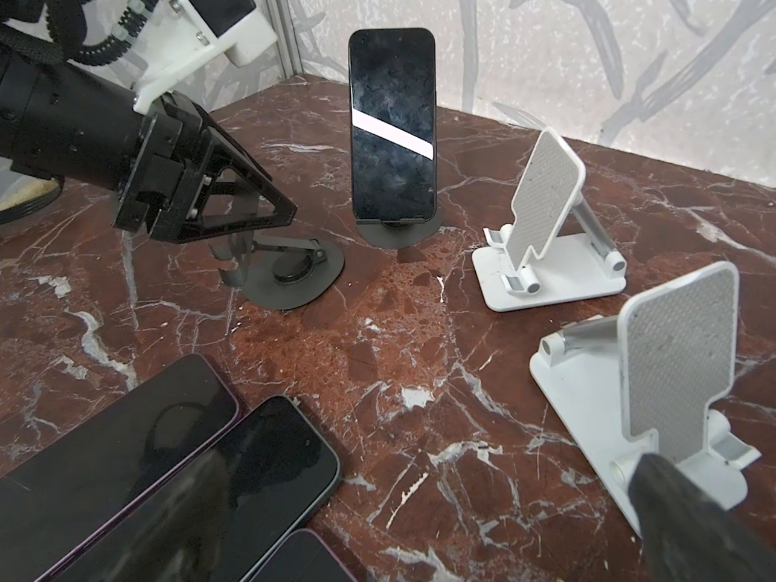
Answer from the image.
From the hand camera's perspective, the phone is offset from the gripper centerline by 1.5 centimetres up.
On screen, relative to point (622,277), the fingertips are lower.
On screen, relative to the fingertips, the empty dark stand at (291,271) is higher.
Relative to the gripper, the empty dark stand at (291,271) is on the left.
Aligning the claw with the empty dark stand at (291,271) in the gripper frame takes 11.8 centimetres left and 9.2 centimetres down.
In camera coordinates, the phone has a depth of 33.8 centimetres.
